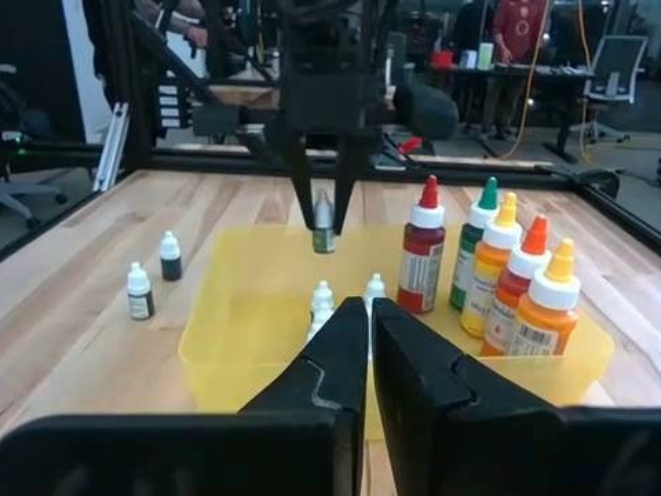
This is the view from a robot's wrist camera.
| the yellow tray at (226, 350) depth | 35 centimeters |
| viewer distance to pixel (81, 387) | 31 centimeters |
| pixel (255, 126) camera depth | 33 centimeters |
| depth excess of pixel (551, 343) over pixel (416, 342) | 19 centimeters |
| direct distance the yellow tray at (226, 350)–pixel (551, 343) | 23 centimeters |
| depth to pixel (550, 394) | 27 centimeters |
| camera range to pixel (380, 460) | 26 centimeters |
| 3D distance between pixel (550, 394) and pixel (146, 236) | 44 centimeters |
